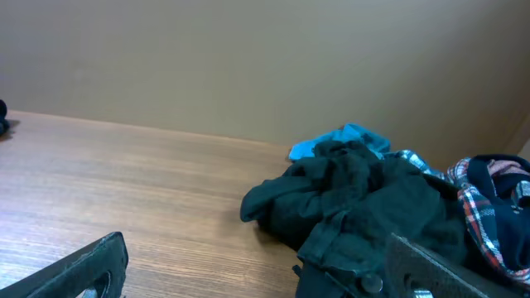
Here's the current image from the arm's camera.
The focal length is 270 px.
(1) tool tip to the black garment at (x=346, y=198), distance please
Answer in centimeters. Round it. Answer in a sentence.
Solution: The gap between the jaw tips and the black garment at (x=346, y=198) is about 20 centimeters.
